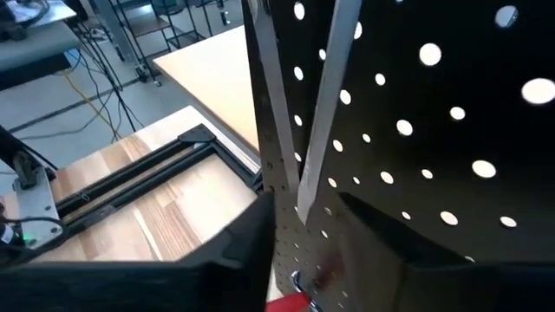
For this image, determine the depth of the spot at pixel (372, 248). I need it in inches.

3 inches.

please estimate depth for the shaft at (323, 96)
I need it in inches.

4 inches.

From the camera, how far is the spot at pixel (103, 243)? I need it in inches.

18 inches.

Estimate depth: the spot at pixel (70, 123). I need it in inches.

79 inches.

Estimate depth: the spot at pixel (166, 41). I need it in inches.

97 inches.

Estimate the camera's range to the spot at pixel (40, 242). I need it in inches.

17 inches.

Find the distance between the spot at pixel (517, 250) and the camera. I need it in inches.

3 inches.

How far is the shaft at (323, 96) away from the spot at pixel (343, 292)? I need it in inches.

5 inches.

